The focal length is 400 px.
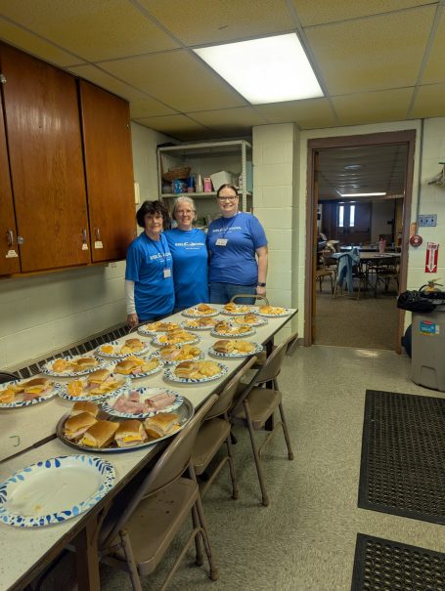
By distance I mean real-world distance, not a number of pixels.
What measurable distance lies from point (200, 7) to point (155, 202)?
4.24 feet

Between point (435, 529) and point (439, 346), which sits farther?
point (439, 346)

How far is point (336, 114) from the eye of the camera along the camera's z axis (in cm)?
379

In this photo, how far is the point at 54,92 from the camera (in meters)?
2.45

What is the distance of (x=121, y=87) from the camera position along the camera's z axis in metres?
2.90

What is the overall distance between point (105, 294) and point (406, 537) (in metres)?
2.67

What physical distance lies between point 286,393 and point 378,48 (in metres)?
2.59

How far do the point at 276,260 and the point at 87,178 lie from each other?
7.57ft

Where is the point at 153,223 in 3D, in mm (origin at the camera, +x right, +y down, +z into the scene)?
(-503, -524, 2908)

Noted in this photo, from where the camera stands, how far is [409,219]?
13.8 feet

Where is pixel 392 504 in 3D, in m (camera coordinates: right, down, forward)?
(0.88, 1.08, 2.07)

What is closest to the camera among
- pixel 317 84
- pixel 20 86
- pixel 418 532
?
pixel 418 532

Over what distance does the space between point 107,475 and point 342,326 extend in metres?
5.05

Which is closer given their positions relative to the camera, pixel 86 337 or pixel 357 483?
pixel 357 483

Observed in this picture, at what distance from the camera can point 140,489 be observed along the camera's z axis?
1.17 meters

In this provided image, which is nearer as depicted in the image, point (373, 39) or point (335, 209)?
point (373, 39)

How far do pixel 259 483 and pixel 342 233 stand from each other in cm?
1760

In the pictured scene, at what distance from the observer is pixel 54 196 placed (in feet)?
8.05

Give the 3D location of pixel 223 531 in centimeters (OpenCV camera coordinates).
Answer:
(0, 113, 191)

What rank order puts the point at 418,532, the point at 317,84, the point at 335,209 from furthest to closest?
the point at 335,209 > the point at 317,84 > the point at 418,532

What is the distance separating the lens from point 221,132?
439 centimetres

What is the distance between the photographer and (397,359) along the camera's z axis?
4242mm

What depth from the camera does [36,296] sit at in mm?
2723
